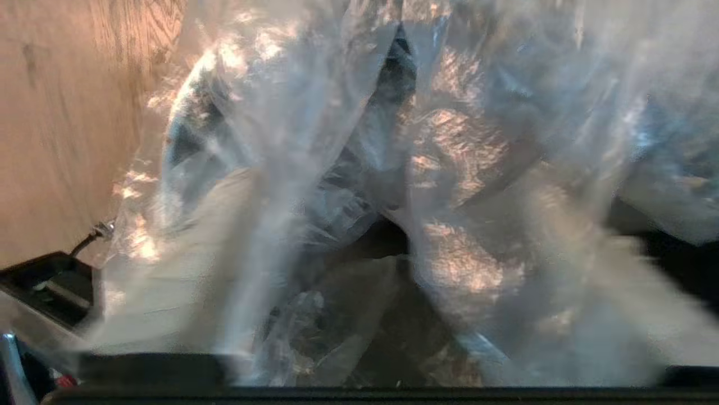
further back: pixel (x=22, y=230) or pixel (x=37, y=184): pixel (x=22, y=230)
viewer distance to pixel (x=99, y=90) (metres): 0.625
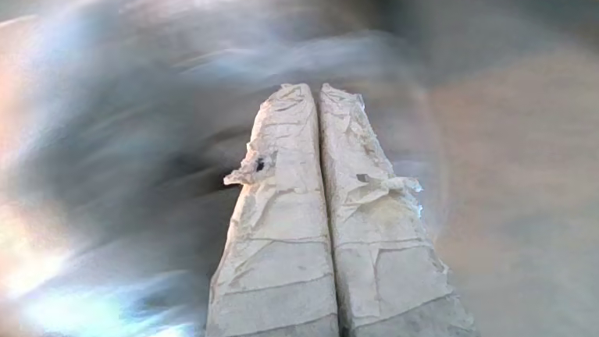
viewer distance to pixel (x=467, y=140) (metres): 0.557
